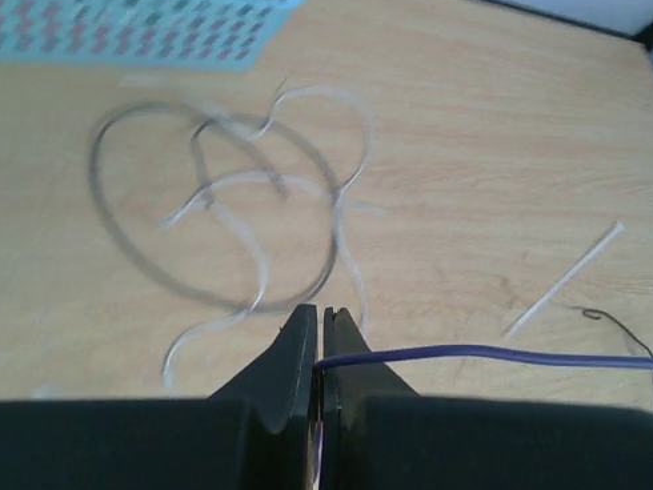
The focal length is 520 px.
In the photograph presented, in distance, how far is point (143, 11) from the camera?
32.8 centimetres

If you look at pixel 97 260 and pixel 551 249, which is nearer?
pixel 97 260

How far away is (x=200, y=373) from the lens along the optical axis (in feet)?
1.040

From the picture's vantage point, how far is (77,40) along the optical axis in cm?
33.6

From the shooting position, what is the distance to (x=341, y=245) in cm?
40.3

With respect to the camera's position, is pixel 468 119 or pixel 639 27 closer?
pixel 468 119

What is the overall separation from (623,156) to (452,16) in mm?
273

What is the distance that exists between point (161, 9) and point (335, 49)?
194 mm

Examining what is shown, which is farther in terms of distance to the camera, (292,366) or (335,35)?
(335,35)

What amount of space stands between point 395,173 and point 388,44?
0.152m

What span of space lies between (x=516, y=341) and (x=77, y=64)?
1.324 ft

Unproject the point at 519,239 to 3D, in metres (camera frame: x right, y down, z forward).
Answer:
(0.184, -0.006, 0.500)

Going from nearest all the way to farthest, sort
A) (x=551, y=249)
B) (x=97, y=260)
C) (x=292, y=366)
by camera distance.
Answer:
(x=292, y=366) → (x=97, y=260) → (x=551, y=249)

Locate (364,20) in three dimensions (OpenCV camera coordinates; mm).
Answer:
(37, -222, 522)

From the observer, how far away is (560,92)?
640 millimetres

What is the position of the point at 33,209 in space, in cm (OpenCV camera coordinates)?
(-17.6, -2.1, 31.1)

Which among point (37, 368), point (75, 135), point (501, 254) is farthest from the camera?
point (501, 254)

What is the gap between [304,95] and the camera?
44.7 centimetres

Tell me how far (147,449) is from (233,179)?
1.182 feet

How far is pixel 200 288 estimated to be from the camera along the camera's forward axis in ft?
1.111

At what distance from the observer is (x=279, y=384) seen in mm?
87

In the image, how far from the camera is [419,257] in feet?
1.425

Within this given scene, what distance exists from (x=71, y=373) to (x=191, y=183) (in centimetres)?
14.8
